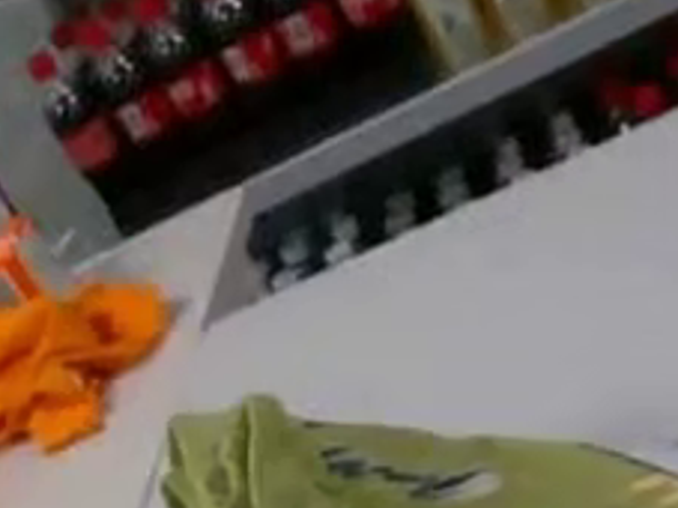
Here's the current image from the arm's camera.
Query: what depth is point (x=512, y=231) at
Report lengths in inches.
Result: 22.0 inches.
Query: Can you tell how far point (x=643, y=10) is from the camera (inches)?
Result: 41.8 inches.
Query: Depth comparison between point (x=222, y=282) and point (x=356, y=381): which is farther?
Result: Point (x=222, y=282).
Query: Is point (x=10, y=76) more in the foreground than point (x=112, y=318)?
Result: Nope.
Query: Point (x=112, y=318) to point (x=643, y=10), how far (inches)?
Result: 26.0 inches.
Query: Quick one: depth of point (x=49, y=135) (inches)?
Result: 49.2 inches.
